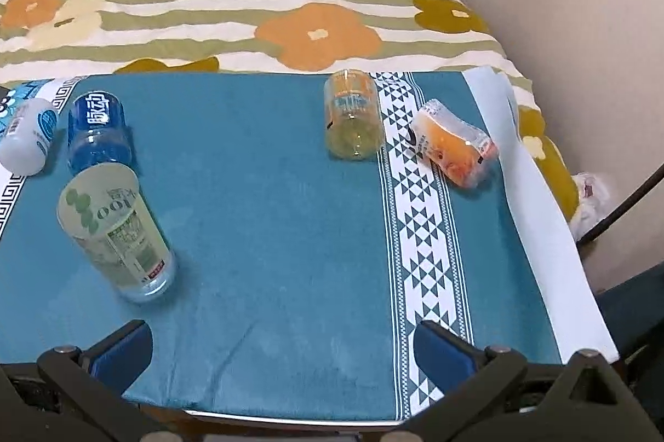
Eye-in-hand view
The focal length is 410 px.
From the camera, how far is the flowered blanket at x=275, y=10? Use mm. 911 mm
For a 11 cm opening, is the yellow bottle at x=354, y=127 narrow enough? yes
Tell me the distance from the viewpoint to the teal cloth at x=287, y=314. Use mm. 326 mm
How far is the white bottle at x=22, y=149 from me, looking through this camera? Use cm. 37.2 cm
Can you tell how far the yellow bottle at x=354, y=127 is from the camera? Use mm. 377 mm
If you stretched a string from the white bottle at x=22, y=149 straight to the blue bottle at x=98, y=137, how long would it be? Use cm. 10.8 cm
